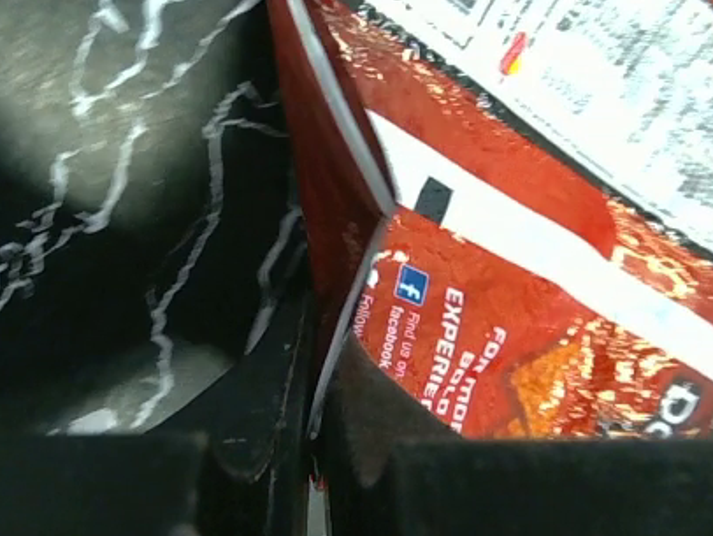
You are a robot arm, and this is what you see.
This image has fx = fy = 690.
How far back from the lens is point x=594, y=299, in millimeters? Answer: Its depth is about 198 mm.
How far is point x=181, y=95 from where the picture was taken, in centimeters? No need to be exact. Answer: Point x=181, y=95 sits about 13 cm away.
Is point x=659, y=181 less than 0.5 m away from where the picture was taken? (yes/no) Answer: yes
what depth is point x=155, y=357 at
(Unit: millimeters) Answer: 140 mm, roughly.
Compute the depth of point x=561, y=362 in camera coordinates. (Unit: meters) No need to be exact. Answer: About 0.20 m from the camera.
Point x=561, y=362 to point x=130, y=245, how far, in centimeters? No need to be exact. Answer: Just about 12 cm.
